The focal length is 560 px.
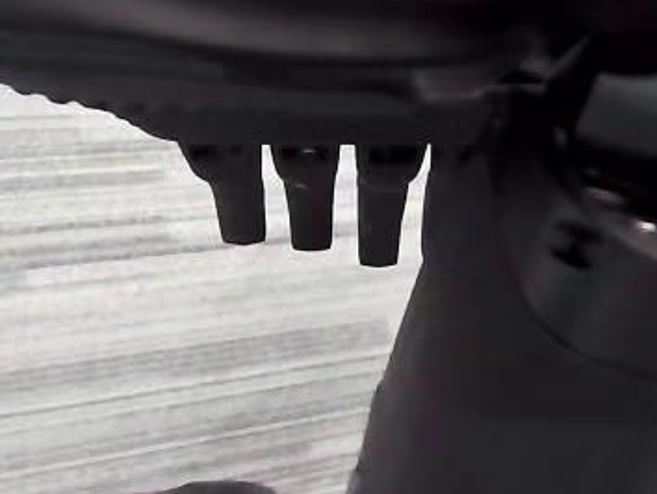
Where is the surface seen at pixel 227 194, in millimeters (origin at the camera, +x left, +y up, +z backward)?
(23, 12, -132)

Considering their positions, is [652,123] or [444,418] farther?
[444,418]

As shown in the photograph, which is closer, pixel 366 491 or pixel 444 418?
pixel 444 418

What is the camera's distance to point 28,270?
627 mm

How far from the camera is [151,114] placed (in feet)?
0.247

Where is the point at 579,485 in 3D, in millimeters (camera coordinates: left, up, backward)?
(-38, -36, -81)

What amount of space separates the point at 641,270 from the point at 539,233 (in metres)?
0.012

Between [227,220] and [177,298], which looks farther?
[177,298]

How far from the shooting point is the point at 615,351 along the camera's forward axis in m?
0.067

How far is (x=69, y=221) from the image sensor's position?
2.130ft

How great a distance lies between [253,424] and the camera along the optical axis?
589mm

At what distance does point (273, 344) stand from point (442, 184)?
0.552 meters

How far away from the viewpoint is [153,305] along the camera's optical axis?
24.52 inches

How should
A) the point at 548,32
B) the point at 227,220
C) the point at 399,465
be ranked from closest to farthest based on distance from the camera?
the point at 548,32
the point at 399,465
the point at 227,220

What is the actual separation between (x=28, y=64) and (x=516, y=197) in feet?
0.190

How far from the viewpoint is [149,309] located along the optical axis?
0.621m

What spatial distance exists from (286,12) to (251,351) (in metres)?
0.584

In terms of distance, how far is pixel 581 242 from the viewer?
62mm

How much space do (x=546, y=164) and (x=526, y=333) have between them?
0.90 inches

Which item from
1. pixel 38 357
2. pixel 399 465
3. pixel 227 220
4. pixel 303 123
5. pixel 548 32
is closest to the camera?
pixel 548 32

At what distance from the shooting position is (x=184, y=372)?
60.1cm

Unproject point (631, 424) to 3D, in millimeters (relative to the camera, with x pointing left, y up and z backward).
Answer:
(-41, -24, -73)

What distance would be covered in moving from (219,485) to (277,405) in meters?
0.093
